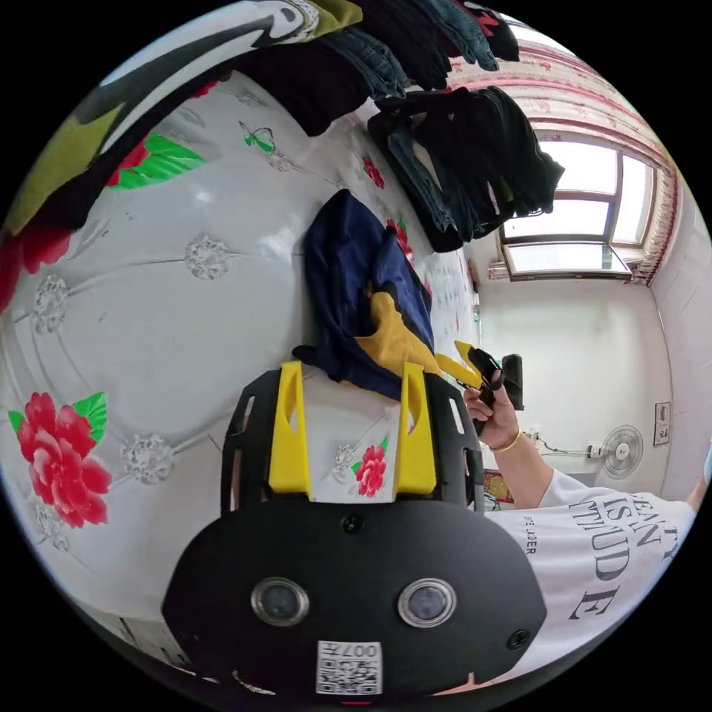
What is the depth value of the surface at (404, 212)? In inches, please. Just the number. 19.6
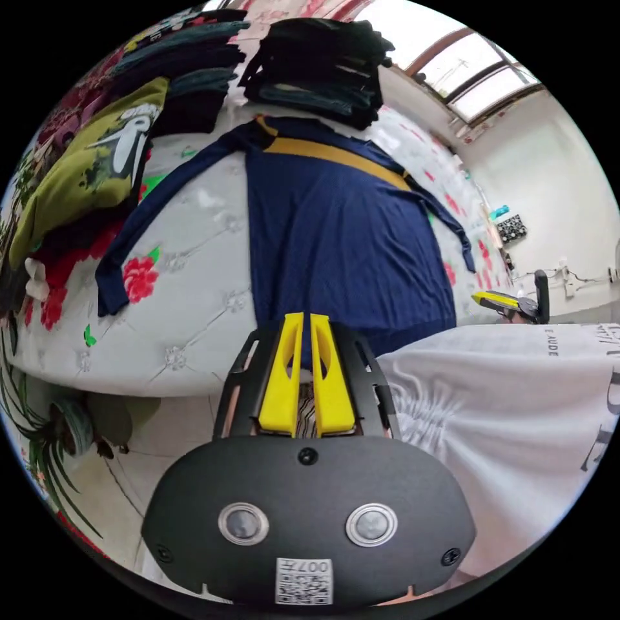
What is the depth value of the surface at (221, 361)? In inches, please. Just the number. 10.4
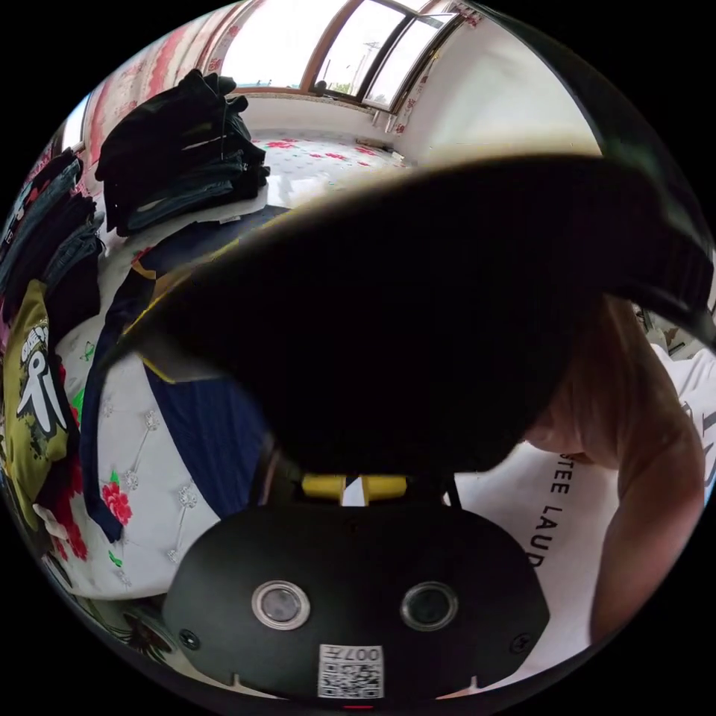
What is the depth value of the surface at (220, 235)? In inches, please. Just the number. 18.8
